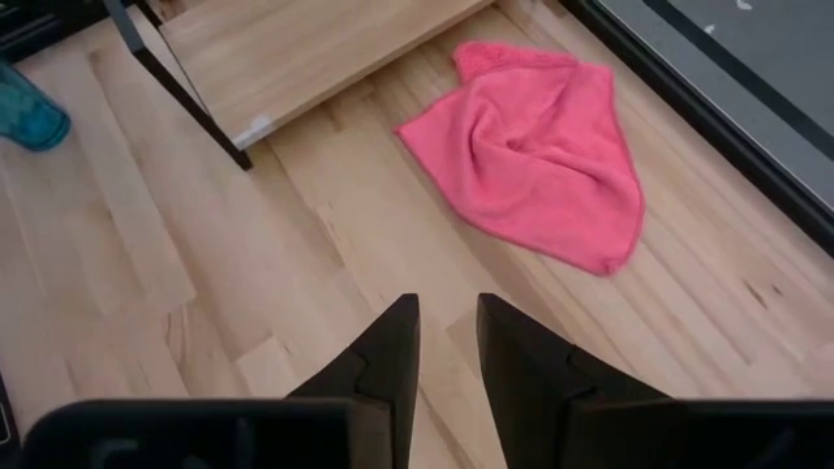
Operator: Sideways distance, fingertips to the pink cloth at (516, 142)?
A) 94 millimeters to the right B) 94 millimeters to the left
Robot: A) 94 millimeters to the right
Operator: From where this photo was taken, how far away is the pink cloth?
A) 434 millimeters B) 198 millimeters C) 2095 millimeters D) 954 millimeters
Robot: A) 434 millimeters
